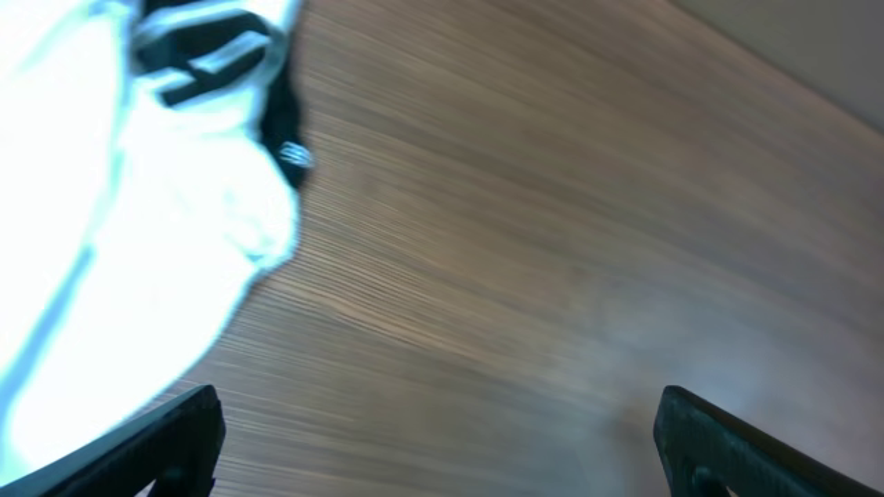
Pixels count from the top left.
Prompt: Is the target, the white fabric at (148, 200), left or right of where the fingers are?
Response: left

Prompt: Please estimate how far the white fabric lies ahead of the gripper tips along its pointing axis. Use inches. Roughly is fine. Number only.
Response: 6

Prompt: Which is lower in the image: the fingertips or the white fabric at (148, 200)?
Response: the fingertips

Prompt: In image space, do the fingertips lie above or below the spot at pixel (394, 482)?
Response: above

